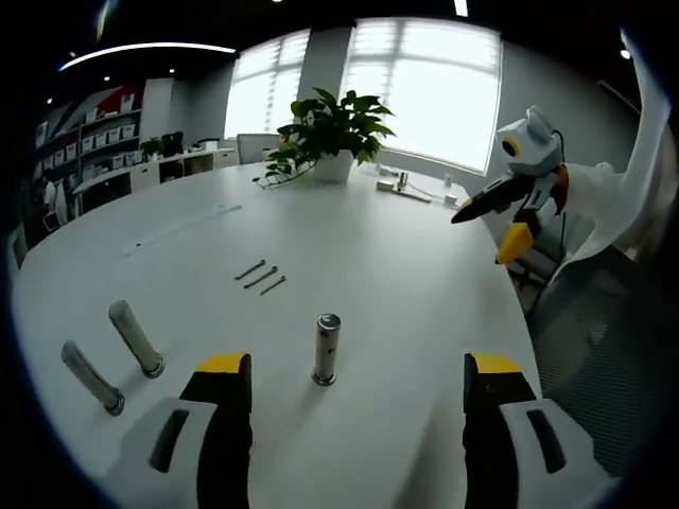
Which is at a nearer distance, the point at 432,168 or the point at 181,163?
the point at 432,168

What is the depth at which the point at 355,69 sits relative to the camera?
1939mm

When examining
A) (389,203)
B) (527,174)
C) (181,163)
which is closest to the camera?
(527,174)

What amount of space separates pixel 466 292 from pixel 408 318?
11.6cm

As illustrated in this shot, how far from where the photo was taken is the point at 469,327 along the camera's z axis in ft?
0.726

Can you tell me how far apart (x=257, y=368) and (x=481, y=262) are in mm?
399

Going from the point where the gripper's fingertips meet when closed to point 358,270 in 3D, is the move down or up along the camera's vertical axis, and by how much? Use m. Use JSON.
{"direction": "up", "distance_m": 0.042}

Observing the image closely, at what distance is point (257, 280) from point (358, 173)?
98.3 centimetres

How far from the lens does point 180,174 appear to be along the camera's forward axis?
2.794 metres

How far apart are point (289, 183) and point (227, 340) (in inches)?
24.68

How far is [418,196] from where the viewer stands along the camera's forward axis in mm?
764

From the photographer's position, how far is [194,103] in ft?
10.263

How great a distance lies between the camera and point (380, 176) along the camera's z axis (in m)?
1.137

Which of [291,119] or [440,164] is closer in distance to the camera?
[440,164]

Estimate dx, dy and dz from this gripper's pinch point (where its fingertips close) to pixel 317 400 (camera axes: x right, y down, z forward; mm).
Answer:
(-29, 42, 20)

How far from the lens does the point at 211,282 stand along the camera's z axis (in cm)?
22.2

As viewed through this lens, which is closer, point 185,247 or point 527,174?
point 527,174

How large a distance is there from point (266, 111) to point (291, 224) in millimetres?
3356

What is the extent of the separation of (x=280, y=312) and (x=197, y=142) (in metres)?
3.988

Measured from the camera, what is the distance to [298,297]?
0.756 feet

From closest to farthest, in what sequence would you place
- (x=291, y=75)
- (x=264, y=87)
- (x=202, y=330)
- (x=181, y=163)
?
(x=202, y=330), (x=291, y=75), (x=264, y=87), (x=181, y=163)

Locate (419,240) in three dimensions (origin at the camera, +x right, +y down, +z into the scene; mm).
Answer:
(127, -36, 419)

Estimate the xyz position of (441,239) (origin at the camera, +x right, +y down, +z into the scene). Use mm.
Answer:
(186, -41, 447)

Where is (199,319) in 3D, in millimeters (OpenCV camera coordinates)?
(-147, 59, 173)

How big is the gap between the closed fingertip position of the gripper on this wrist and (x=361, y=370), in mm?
57

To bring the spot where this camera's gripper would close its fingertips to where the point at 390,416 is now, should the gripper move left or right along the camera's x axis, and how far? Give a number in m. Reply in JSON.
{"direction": "right", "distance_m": 0.023}

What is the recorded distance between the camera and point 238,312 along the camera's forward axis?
0.194 meters
